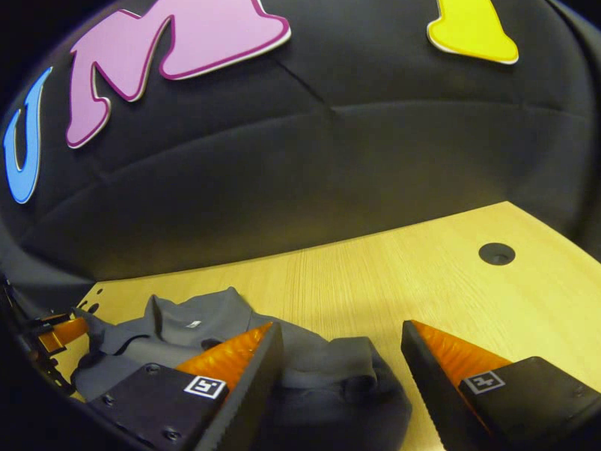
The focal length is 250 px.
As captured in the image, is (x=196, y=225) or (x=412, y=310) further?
(x=196, y=225)

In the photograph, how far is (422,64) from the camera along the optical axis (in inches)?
7.48

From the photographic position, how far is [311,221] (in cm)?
35.8

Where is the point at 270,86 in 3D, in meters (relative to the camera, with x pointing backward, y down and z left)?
(-0.218, -0.168, 0.038)

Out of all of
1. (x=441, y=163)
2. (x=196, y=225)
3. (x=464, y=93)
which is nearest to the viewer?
(x=464, y=93)

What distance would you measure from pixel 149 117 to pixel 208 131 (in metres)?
0.089

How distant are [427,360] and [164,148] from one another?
13.55 inches

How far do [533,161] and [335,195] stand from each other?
382mm

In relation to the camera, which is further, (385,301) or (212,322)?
(212,322)

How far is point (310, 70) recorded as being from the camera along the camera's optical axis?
0.673ft

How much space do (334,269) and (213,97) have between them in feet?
0.997

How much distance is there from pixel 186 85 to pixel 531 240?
0.527 meters

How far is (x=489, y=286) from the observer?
21.2 centimetres

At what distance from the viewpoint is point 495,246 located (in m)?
0.265

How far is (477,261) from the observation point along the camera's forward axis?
0.255m

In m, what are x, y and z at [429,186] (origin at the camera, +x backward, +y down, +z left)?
(-0.316, -0.067, -0.190)

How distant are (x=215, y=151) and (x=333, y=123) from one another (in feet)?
0.476

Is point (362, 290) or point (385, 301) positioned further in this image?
point (362, 290)

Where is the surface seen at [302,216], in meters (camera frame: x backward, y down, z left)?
(-0.349, -0.015, -0.003)

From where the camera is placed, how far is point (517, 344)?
0.424 feet

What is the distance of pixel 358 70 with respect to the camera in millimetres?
203

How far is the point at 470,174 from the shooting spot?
0.299m

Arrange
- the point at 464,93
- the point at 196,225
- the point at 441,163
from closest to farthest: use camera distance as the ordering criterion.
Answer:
1. the point at 464,93
2. the point at 441,163
3. the point at 196,225
